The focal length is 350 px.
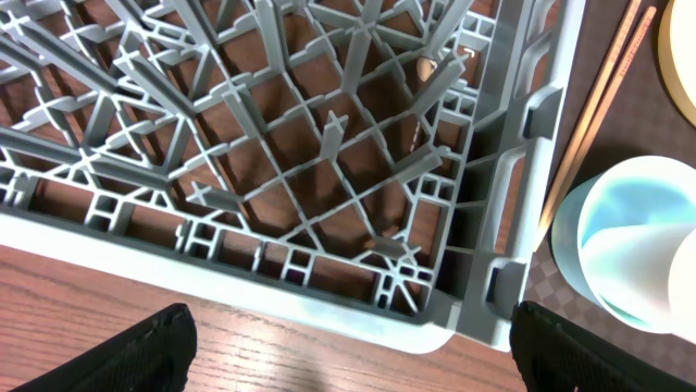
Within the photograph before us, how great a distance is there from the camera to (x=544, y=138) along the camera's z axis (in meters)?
0.182

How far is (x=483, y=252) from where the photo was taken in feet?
0.673

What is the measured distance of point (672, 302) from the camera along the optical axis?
19.3 centimetres

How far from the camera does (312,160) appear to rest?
26.1 cm

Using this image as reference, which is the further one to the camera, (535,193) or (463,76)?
(463,76)

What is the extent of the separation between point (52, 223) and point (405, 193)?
0.783 ft

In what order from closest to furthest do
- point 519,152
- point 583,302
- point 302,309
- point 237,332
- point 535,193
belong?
point 535,193 → point 519,152 → point 302,309 → point 237,332 → point 583,302

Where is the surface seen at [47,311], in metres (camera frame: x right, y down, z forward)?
(-0.209, 0.080, 0.241)

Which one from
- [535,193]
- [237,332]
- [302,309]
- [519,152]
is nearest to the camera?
[535,193]

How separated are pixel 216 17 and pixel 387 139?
0.160 meters

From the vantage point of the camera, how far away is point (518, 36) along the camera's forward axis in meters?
0.243

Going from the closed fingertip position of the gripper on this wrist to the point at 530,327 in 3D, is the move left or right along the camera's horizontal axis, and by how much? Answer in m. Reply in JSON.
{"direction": "right", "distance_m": 0.045}

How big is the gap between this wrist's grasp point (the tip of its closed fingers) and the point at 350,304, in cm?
15.1

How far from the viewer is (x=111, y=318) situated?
24.5 cm

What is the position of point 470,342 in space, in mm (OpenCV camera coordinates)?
(91, 111, 267)

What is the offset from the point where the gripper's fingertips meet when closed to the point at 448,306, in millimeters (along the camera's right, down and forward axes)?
(61, 34, 123)

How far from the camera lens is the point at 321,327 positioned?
0.232 m

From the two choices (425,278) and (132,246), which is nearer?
(132,246)

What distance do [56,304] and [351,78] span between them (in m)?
0.261

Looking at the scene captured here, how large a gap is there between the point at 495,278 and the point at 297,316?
0.410 ft

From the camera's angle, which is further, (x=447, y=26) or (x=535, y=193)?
(x=447, y=26)

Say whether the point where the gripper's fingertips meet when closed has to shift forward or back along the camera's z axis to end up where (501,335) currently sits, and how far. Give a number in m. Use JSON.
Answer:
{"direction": "forward", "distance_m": 0.074}

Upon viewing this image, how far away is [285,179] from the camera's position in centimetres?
25.6

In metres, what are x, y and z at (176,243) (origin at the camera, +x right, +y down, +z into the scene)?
(-0.121, 0.033, 0.245)

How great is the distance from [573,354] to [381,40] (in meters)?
0.252

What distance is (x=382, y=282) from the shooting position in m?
0.251

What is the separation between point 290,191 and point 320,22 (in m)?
0.134
